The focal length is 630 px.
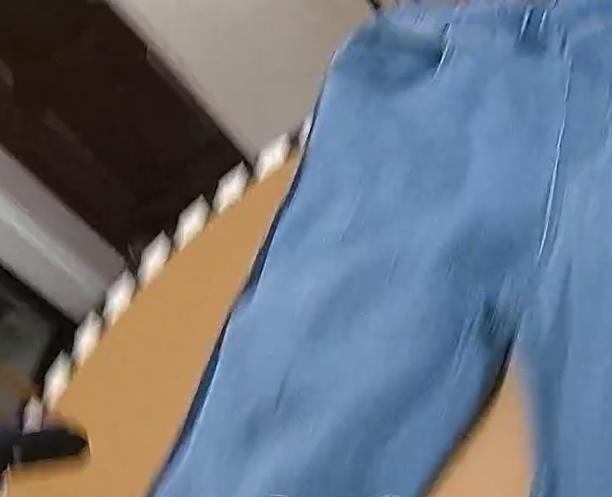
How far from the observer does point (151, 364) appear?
0.433m

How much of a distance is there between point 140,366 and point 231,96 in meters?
0.867

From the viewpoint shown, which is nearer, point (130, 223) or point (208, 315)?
point (208, 315)

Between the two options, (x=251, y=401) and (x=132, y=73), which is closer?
(x=251, y=401)

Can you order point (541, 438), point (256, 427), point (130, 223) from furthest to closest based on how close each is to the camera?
point (130, 223) > point (256, 427) > point (541, 438)

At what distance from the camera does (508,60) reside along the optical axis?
0.392 metres

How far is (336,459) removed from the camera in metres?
0.258

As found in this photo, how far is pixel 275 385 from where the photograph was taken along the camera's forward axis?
0.297 m

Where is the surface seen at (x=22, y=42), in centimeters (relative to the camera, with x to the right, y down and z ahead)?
(-85.0, -65.6, 174.8)

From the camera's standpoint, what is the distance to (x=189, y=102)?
184.3 centimetres

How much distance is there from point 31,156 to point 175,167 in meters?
0.540

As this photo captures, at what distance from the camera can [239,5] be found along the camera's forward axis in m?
1.078

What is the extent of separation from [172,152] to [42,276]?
725 mm

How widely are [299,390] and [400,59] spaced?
0.249 metres

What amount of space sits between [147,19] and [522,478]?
3.581 feet

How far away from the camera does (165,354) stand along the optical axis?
0.433 m

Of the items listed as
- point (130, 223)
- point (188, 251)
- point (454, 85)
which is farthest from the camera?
point (130, 223)

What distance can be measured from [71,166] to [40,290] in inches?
20.61

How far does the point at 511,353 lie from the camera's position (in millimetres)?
274

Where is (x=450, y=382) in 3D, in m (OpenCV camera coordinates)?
(0.062, 0.056, 0.265)

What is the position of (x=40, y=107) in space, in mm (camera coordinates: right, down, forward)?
(-858, -484, 1933)

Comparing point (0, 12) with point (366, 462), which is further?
point (0, 12)

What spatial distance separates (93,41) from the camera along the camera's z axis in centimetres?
172.5
